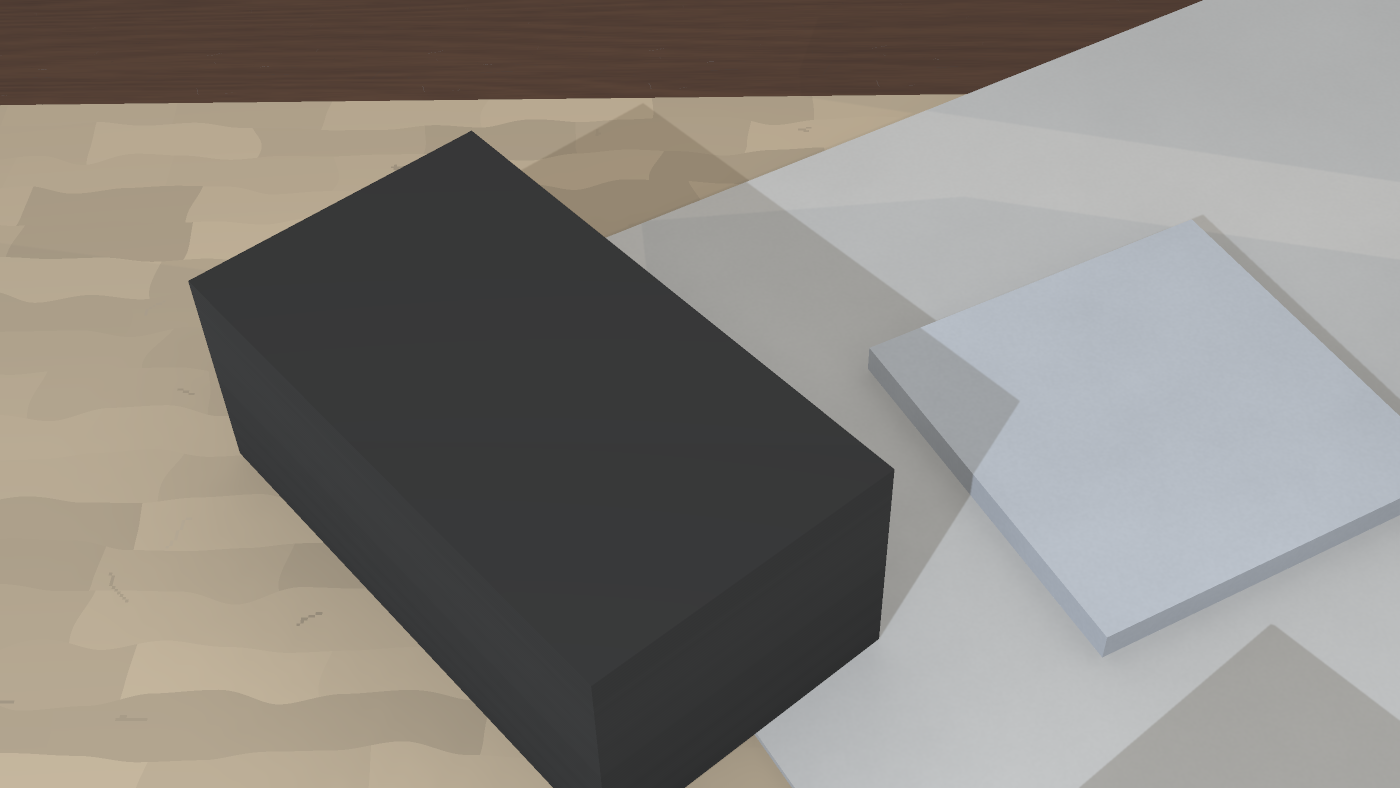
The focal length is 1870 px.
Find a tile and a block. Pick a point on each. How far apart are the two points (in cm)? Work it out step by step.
Tile: at (1149, 431), depth ≈ 34.3 cm
Block: at (550, 468), depth ≈ 28.8 cm
Offset across the image ≈ 10.5 cm
Depth offset = 34.3 - 28.8 = 5.5 cm
Distance = sqrt(offset across the image^2 + depth offset^2) = sqrt(10.5^2 + 5.5^2) = 11.9 cm
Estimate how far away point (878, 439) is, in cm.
35.0
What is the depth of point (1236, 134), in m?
0.408
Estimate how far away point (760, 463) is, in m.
0.288
